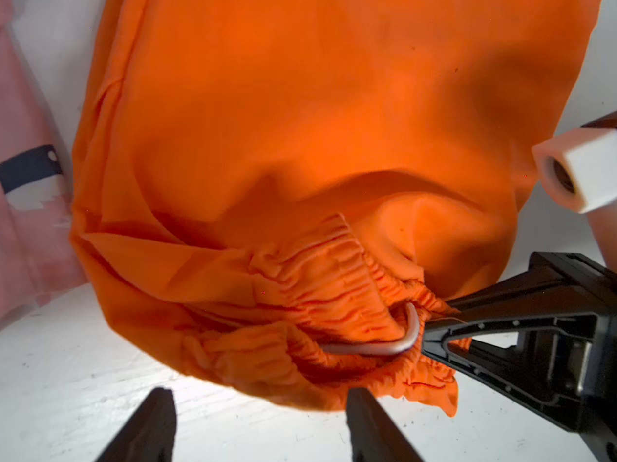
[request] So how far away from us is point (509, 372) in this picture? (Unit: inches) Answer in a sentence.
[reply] Its depth is about 7.0 inches.
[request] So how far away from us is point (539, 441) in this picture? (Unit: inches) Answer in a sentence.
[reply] Its depth is about 12.1 inches.
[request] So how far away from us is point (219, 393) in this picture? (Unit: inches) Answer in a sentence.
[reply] Its depth is about 6.6 inches.
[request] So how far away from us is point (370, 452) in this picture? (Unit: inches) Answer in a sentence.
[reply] Its depth is about 3.2 inches.
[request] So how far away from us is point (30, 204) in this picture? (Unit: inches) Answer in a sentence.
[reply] Its depth is about 4.3 inches.
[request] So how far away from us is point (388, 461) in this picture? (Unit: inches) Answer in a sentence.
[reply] Its depth is about 2.8 inches.
